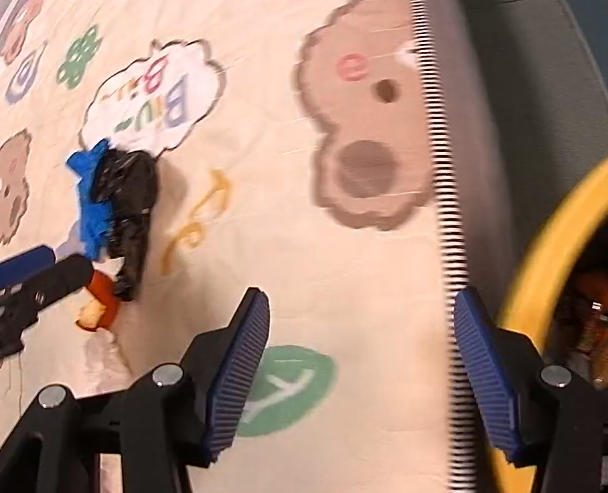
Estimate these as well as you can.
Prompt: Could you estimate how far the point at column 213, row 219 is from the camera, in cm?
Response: The point at column 213, row 219 sits about 28.4 centimetres away.

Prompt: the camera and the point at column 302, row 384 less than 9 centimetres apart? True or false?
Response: False.

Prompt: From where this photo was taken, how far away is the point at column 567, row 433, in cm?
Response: Somewhere near 6.0 centimetres.

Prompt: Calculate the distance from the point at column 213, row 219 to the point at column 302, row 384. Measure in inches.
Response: It's about 5.0 inches.

